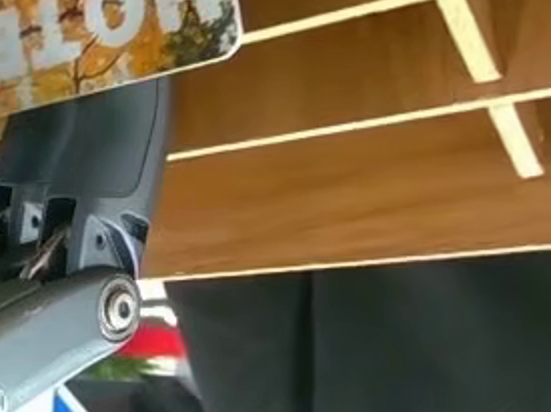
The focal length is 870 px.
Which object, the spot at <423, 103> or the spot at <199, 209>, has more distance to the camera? the spot at <199, 209>
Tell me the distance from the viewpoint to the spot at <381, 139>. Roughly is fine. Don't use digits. seventeen centimetres
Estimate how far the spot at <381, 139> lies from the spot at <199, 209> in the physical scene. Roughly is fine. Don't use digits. four centimetres
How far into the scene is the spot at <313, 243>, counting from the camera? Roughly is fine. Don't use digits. seventeen centimetres
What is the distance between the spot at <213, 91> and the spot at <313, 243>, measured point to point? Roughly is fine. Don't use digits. three centimetres
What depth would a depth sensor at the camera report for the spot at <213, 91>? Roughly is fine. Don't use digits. sixteen centimetres
